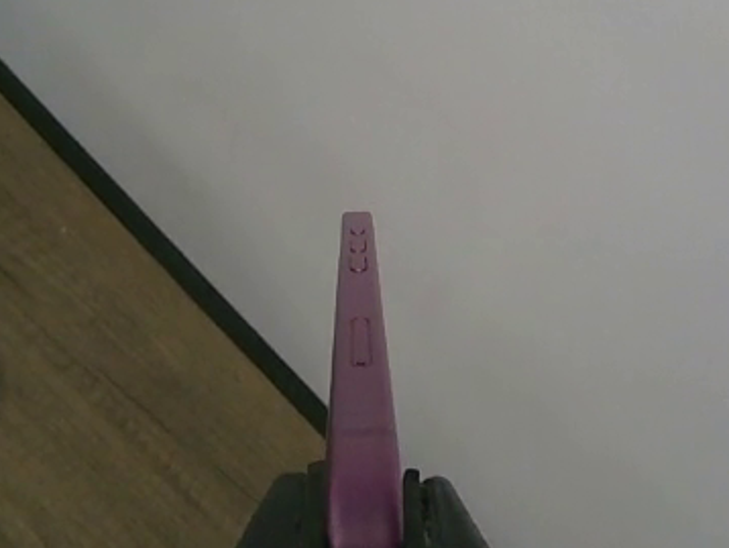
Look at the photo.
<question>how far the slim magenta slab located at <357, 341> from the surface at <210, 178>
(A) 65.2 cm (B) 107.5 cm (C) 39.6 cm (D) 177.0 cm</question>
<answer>C</answer>
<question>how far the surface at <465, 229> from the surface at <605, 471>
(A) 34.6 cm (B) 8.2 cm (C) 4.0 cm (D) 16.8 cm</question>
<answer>D</answer>
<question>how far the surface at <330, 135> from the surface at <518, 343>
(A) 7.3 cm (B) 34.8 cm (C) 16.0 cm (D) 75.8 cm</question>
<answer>C</answer>
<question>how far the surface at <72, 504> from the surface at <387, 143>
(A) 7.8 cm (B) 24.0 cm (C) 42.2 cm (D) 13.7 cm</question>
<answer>B</answer>
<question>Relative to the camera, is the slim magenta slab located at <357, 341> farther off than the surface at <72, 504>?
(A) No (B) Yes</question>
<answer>A</answer>
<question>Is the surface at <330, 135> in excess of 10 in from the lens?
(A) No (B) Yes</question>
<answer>B</answer>
